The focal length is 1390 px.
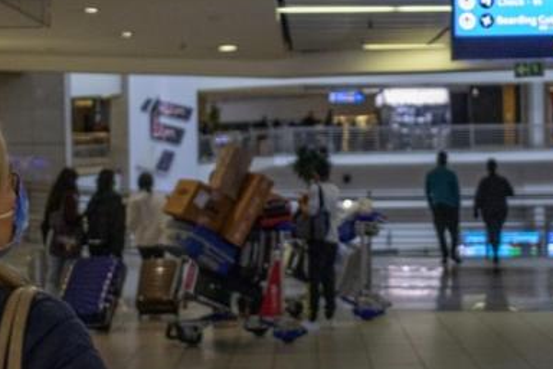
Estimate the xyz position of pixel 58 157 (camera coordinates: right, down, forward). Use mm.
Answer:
(-4629, -575, 29619)

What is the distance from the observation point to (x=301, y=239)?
42.8 feet

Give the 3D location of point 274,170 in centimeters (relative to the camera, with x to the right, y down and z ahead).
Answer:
(-6, -39, 3875)

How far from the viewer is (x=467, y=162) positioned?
38.6 metres

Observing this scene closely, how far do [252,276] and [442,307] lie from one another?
2843 mm

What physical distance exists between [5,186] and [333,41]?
17.6 m

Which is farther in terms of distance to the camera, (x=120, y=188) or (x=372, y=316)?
(x=120, y=188)

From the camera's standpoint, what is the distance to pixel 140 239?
15.7m

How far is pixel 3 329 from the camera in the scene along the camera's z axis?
2.12 m

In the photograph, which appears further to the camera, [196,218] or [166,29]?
[166,29]

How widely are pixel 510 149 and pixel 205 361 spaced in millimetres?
28579

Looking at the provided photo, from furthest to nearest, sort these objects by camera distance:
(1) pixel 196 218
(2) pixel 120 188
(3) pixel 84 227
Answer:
(2) pixel 120 188
(3) pixel 84 227
(1) pixel 196 218

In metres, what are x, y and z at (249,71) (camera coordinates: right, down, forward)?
(-0.45, -1.92, 23.48)

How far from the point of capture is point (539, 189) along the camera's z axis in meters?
39.9

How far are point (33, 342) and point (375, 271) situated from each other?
16.9 m

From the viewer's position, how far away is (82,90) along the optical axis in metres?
37.0

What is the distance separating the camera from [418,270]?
19307mm

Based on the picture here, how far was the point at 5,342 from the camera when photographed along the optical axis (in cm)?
211

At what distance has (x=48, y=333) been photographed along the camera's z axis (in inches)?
84.2

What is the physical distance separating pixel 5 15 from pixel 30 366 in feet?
38.6

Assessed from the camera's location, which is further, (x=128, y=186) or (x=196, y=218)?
(x=128, y=186)

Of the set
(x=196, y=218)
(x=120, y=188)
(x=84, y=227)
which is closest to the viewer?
(x=196, y=218)

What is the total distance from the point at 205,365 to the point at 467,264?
9.43m
